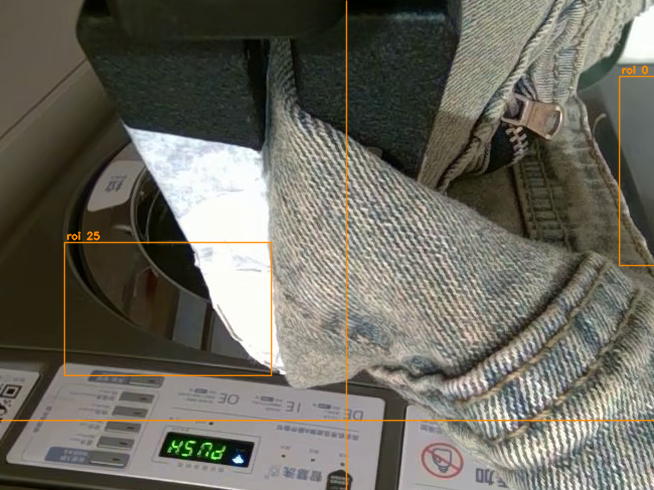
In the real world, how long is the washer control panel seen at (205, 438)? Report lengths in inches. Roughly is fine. ~11 in.
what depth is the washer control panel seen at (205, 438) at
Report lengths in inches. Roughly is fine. ~20 in.
